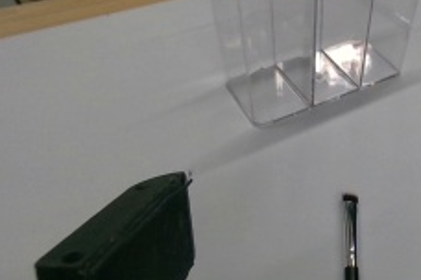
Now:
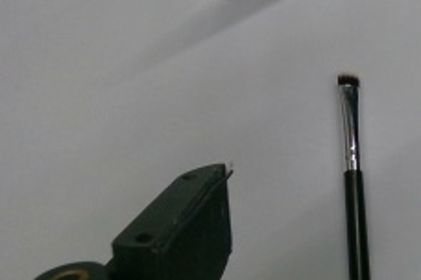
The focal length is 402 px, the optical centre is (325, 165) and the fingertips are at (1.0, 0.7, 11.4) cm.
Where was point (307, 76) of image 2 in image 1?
[317, 193]
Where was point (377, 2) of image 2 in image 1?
[373, 142]
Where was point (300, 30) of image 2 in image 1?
[314, 157]
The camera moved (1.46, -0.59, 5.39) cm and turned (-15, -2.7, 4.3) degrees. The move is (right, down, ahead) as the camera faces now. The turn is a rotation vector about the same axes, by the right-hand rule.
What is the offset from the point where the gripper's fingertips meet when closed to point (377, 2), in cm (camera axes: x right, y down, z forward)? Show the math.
Same point in image 1: (373, 142)
Lens distortion: small
With the camera's turn undone = (373, 142) rotated by (15, 2.7, -4.3) degrees = (389, 27)
Disparity in y = 27 - 2 = 25 px
Pixels from centre = 27 - 165 = -138 px
Depth = (focal length * move down - pixels from centre * move ahead) / disparity = (402 * (-0.59) - (-138) * 5.39) / 25 = (-237.18 - (-743.82)) / 25 = 506.64 / 25 = 20.3 cm
Right of the camera = (x - centre x) * depth / focal length = (377 - 325) * 20.3 / 402 = 2.6 cm
Down from the camera = (y - centre y) * depth / focal length = (2 - 165) * 20.3 / 402 = -8.2 cm
From the fingertips = (right, down, depth) - fingertips = (2.6, -8.2, 20.3) - (1.0, 0.7, 11.4) = (1.6, -8.9, 8.9) cm
Between the fingers? no
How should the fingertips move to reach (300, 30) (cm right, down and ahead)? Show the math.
Same point in image 1: (314, 157)
Lens distortion: small
With the camera's turn undone = (314, 157) rotated by (15, 2.7, -4.3) degrees = (328, 49)
Disparity in x = 328 - 300 = 28 px
Pixels from centre = 328 - 325 = 3 px
Depth = (focal length * move right - pixels from centre * move ahead) / disparity = (402 * 1.46 - 3 * 5.39) / 28 = (586.92 - 16.17) / 28 = 570.75 / 28 = 20.4 cm
Right of the camera = (x - centre x) * depth / focal length = (300 - 325) * 20.4 / 402 = -1.3 cm
Down from the camera = (y - centre y) * depth / focal length = (30 - 165) * 20.4 / 402 = -6.9 cm
From the fingertips = (right, down, depth) - fingertips = (-1.3, -6.9, 20.4) - (1.0, 0.7, 11.4) = (-2.3, -7.6, 9.0) cm
Between the fingers? no
